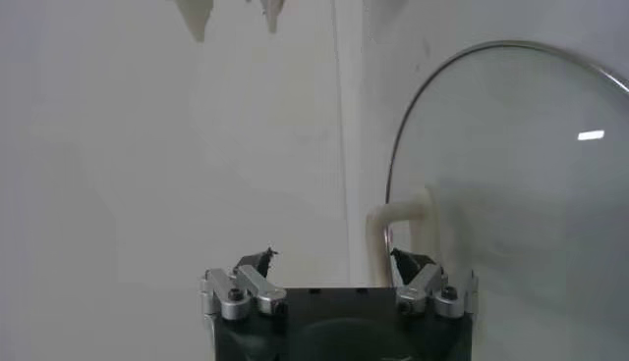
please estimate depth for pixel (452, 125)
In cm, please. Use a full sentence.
The distance between the lens and pixel (452, 125) is 24.3 centimetres.
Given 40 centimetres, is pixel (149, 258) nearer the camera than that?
No
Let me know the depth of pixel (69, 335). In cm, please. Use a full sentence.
Along the camera's viewing axis, pixel (69, 335) is 50.6 centimetres out.
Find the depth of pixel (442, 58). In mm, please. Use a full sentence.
The camera is separated from pixel (442, 58) by 250 millimetres.
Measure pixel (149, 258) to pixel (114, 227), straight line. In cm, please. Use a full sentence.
A straight line from pixel (149, 258) to pixel (114, 227) would be 7.4 centimetres long.
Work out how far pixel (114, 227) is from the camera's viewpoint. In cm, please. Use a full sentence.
In camera coordinates, pixel (114, 227) has a depth of 51.4 centimetres.
